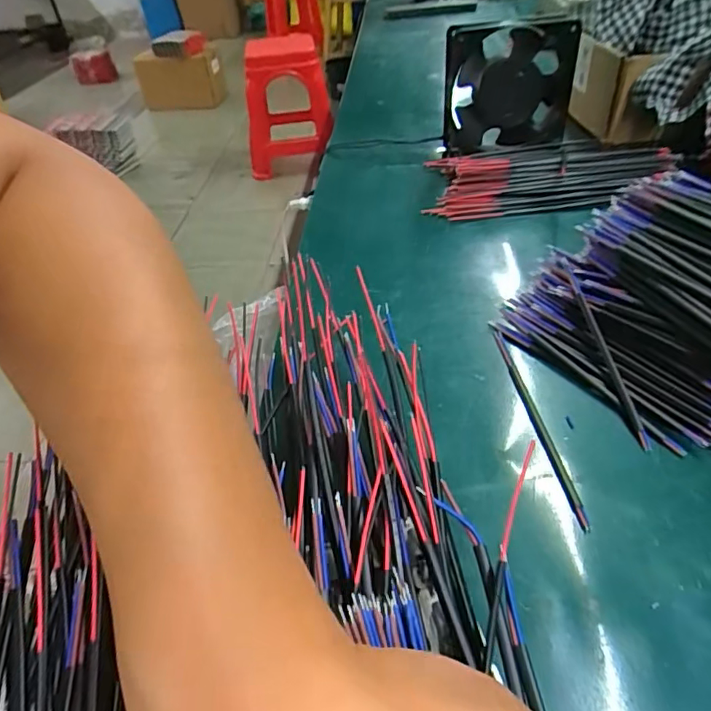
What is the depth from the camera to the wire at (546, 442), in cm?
30.2
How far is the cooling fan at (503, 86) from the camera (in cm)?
52.9
